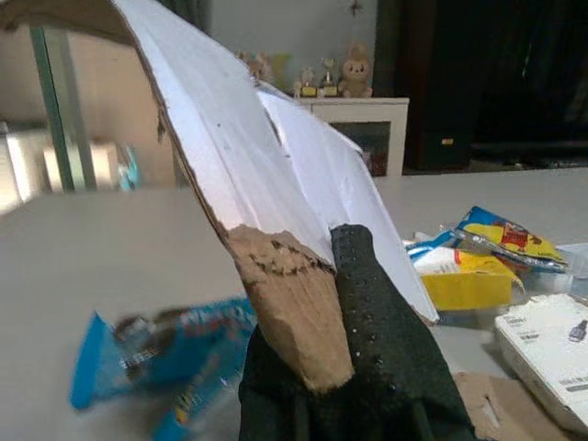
**Question:** distance the spot at (483, 416) and the spot at (434, 257)
In centimetres, please. Just the number.
**Answer:** 16.6

**Question:** Tell me how far into the scene the spot at (434, 257) sits, measured from the camera. In centimetres, please. Just the number.
**Answer:** 36.4

**Question:** Could you estimate how far the spot at (483, 416) is from the camera (centimetres)? Just the number.
**Answer:** 22.0

